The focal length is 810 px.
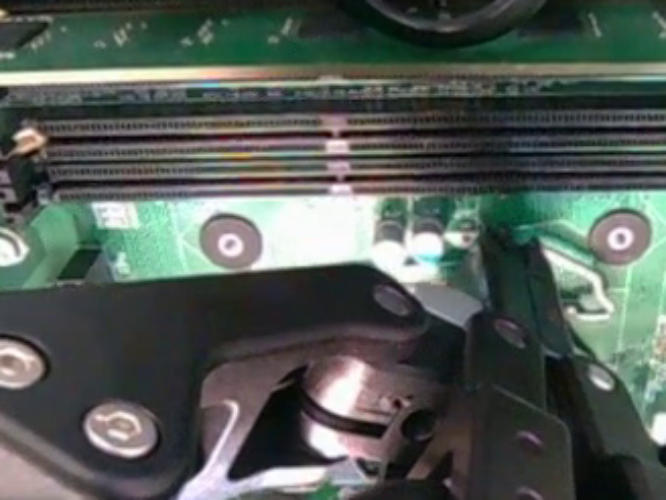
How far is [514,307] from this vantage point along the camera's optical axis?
13.5cm

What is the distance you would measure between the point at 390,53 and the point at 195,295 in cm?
3.9

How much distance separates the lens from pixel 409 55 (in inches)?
4.11

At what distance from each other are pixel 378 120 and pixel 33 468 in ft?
0.289

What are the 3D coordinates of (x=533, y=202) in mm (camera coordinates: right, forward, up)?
(38, 151, 9)

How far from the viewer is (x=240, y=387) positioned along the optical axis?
95 mm

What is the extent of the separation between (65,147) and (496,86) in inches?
2.97

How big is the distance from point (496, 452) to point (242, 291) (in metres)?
0.038

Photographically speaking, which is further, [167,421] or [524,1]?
[524,1]

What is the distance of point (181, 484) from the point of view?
7.3cm

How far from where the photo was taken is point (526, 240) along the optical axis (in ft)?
0.503

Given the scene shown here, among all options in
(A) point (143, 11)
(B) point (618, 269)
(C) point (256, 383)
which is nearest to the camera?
(C) point (256, 383)

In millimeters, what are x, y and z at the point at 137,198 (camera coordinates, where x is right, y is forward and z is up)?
(-35, 153, 9)

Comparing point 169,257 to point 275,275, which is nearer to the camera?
point 275,275

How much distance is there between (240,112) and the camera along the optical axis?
0.144 m

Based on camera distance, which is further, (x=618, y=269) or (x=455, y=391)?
(x=618, y=269)

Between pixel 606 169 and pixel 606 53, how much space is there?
4.0 centimetres

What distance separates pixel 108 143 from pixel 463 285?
7.0 centimetres

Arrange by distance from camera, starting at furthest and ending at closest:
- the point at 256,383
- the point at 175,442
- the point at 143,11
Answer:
1. the point at 143,11
2. the point at 256,383
3. the point at 175,442

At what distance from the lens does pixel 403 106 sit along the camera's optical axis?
141 millimetres

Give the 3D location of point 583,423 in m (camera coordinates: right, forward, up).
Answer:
(0.035, 0.107, -0.024)

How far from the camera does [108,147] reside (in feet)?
0.484

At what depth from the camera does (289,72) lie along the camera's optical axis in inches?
4.09
